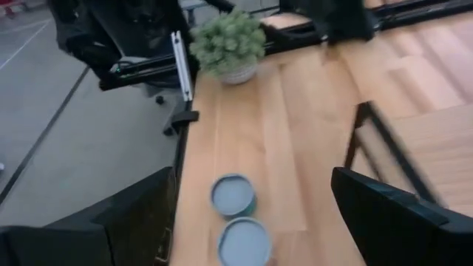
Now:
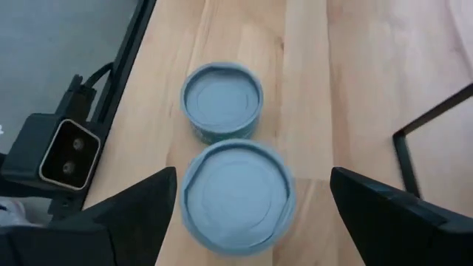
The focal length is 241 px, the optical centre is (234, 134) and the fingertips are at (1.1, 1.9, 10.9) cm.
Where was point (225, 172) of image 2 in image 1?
[236, 238]
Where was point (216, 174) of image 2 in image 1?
[232, 240]
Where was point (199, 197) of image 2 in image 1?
[225, 253]
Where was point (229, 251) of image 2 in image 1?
out of view
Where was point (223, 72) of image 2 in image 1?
[230, 179]
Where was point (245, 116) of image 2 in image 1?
[245, 201]
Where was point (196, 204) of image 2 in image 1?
[225, 257]
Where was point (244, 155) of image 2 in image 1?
[246, 225]
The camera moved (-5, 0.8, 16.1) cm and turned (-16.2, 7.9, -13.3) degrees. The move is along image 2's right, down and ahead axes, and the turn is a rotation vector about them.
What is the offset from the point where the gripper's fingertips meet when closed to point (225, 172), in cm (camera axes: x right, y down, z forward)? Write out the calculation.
Match in image 1: (236, 238)
Lens distortion: small, but the shift is too small to rely on once the turn is undone
Depth ≈ 14.4 cm
Right of the camera = (x - centre x) · depth / focal length = (225 - 234) · 14.4 / 241 = -0.5 cm
Down from the camera = (y - centre y) · depth / focal length = (172 - 134) · 14.4 / 241 = 2.3 cm
From the fingertips = (right, down, depth) - fingertips = (-0.5, 2.3, 14.4) - (1.1, 1.9, 10.9) = (-1.6, 0.4, 3.5) cm
Would closing now pinch that exact spot? no
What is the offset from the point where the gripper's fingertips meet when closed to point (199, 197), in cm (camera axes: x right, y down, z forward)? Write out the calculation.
Match in image 1: (225, 253)
Lens distortion: small
Corrected for the turn = (225, 253) rotated by (16.2, -7.9, 13.3) degrees = (176, 170)
Shift in y = 170 - 197 = -27 px
Pixels from centre = 170 - 134 = 36 px
Depth = (focal length · move down - pixels from centre · move ahead) / shift = (241 · 0.8 - 36 · 16.1) / (-27) = (192.8 - 579.6) / (-27) = -386.8 / (-27) = 14.3 cm
Right of the camera = (x - centre x) · depth / focal length = (199 - 234) · 14.3 / 241 = -2.1 cm
Down from the camera = (y - centre y) · depth / focal length = (197 - 134) · 14.3 / 241 = 3.7 cm
From the fingertips = (right, down, depth) - fingertips = (-2.1, 3.7, 14.3) - (1.1, 1.9, 10.9) = (-3.2, 1.8, 3.4) cm
Would closing now pinch that exact spot? no
